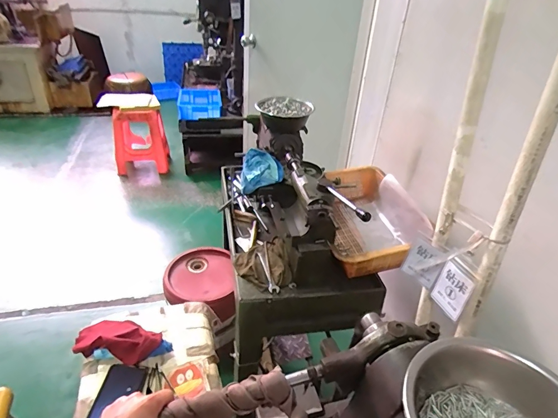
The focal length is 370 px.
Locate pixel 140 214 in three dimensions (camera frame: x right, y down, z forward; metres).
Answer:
(-0.952, 0.040, 2.515)

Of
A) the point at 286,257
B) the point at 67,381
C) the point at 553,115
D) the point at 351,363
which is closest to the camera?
the point at 553,115

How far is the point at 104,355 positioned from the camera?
73.0 centimetres

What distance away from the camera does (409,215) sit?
105.2 centimetres

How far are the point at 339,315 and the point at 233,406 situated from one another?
537 mm

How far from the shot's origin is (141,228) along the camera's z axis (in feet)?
8.39

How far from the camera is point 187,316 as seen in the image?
83.6cm

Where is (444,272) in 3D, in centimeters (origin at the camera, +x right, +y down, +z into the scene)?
(27.9, 10.7, 61.5)

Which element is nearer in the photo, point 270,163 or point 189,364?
point 189,364

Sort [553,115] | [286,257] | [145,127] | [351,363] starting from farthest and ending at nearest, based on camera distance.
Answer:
[145,127], [286,257], [351,363], [553,115]

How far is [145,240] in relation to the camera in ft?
8.36

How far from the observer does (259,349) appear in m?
0.96

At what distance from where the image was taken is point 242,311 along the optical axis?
0.86 metres

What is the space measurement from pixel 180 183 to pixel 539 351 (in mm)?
2453

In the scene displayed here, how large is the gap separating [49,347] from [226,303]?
86.0 centimetres

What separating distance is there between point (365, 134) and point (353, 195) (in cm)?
46.7

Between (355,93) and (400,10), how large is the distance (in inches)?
17.20

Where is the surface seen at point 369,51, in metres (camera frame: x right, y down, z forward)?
(0.361, -0.630, 1.460)

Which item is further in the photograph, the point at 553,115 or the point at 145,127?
the point at 145,127

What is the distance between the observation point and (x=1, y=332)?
1.62m

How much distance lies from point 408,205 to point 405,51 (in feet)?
1.80

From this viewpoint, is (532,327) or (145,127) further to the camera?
(145,127)

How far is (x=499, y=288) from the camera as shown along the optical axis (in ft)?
2.64
